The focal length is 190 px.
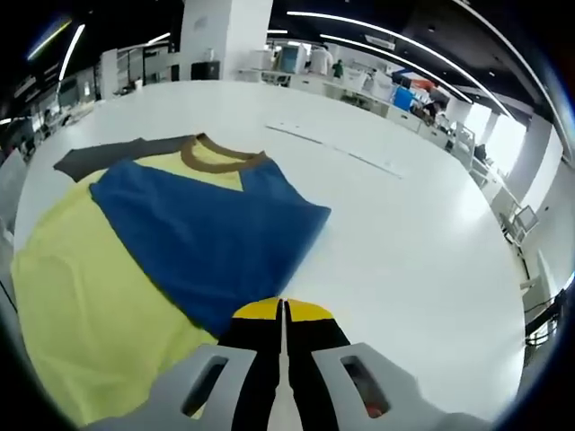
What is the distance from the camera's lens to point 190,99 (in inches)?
20.23

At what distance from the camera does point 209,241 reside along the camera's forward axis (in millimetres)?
151

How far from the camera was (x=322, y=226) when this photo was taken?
175mm

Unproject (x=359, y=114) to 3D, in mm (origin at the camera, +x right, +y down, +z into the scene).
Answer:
(286, -387, 607)

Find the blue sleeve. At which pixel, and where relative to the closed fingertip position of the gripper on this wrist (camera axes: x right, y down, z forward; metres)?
(202, 229), offset (-0.084, -0.044, 0.031)

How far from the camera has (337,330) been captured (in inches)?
2.79

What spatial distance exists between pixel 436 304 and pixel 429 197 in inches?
8.60

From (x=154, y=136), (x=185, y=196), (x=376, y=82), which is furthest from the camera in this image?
(x=376, y=82)

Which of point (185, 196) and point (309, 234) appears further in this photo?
point (185, 196)

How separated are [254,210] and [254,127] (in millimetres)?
237

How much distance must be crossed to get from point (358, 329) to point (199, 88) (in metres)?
0.979

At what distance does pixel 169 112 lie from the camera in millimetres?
401

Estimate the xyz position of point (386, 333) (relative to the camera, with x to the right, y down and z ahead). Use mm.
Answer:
(83, 95, 116)

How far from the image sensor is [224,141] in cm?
29.1

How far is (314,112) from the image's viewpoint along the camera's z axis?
1.611 feet

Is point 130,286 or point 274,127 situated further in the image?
point 274,127

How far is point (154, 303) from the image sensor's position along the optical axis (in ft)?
0.348

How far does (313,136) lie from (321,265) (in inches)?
10.90

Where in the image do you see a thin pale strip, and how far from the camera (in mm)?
[334, 147], 330 mm
